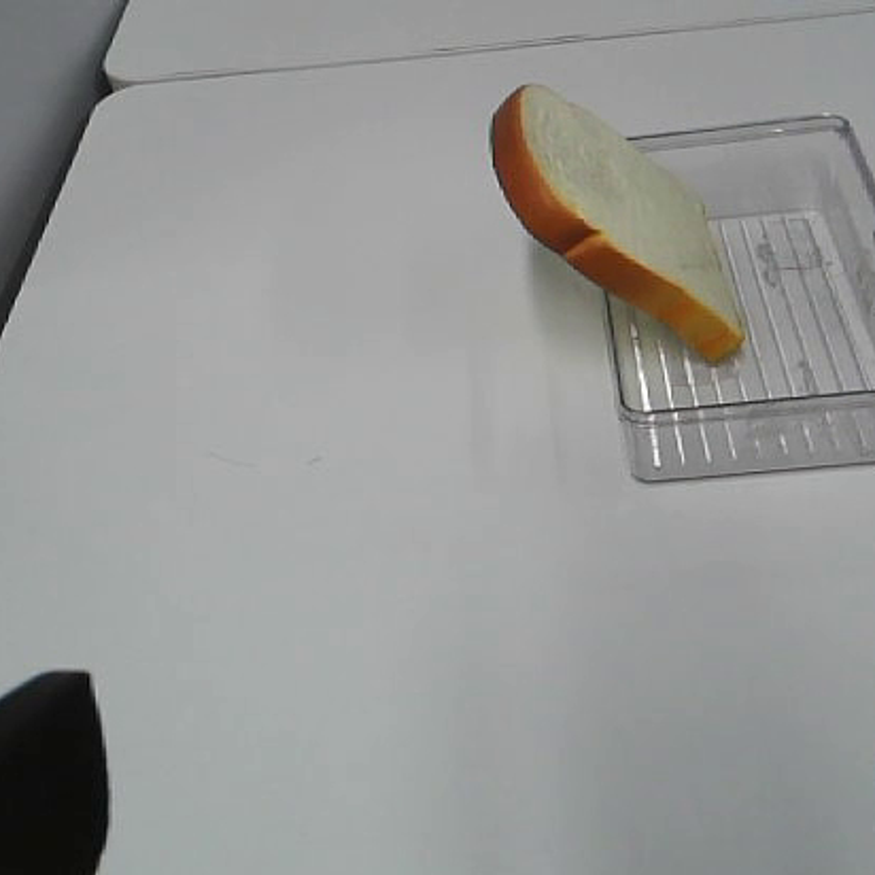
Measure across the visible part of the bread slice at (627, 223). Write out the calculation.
Physical size ≈ 13.9 cm
Edges: (493, 122), (737, 306)
Size in the image = sqrt((737 - 493)^2 + (306 - 122)^2) = 306 px
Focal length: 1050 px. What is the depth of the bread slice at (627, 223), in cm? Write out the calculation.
Depth = focal length * physical size / size in the image = 1050 * 13.9 / 306 = 47.7 cm
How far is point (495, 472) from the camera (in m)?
0.459
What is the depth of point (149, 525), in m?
0.456
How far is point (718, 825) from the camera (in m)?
0.350
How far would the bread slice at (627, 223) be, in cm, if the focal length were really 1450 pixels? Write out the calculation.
Depth = focal length * physical size / size in the image = 1450 * 13.9 / 306 = 65.9 cm
